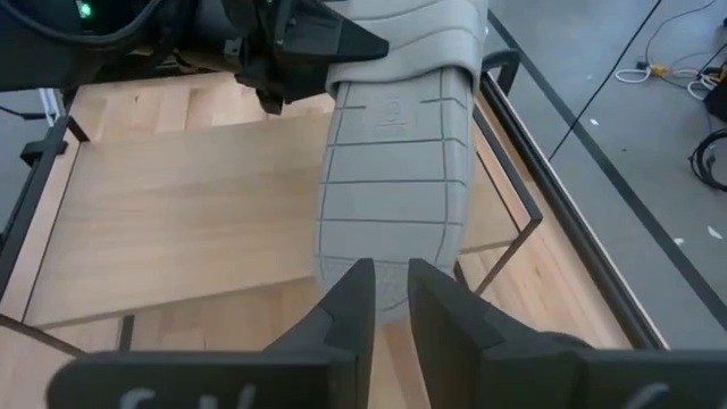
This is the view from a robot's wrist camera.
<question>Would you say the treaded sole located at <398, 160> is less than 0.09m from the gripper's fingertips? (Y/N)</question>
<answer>N</answer>
